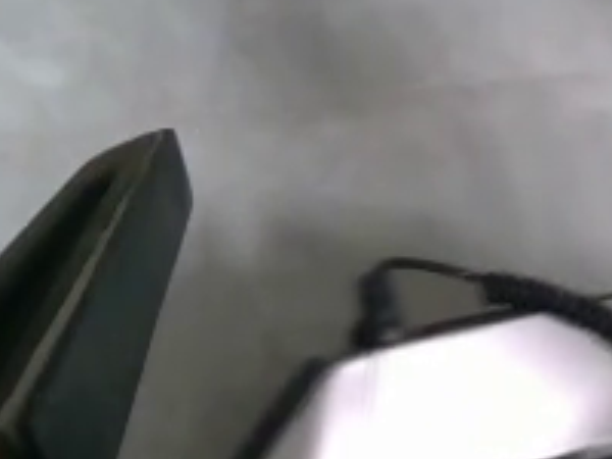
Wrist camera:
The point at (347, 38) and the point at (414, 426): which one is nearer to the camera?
The point at (414, 426).

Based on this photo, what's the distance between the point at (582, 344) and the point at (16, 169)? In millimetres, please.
452 millimeters.

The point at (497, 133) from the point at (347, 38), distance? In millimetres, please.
159 millimeters.

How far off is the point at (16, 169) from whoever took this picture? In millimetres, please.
808 millimeters.

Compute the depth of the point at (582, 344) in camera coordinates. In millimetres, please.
617 millimeters.

